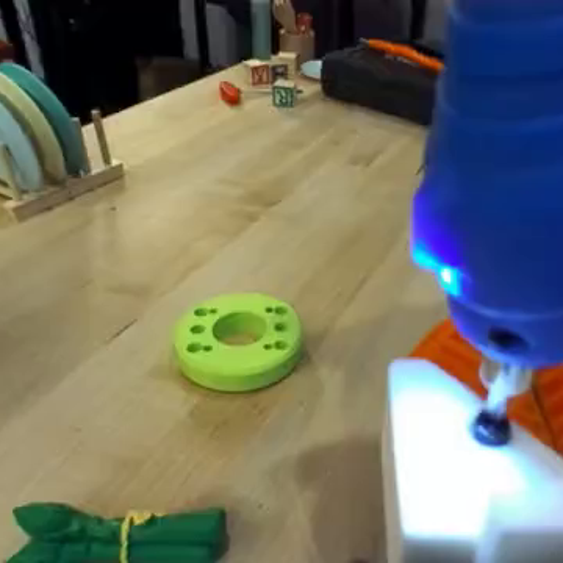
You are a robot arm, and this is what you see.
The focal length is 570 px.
Tell me how wide the green disc is. Use mm. Tell me briefly.
Something like 84 millimetres.
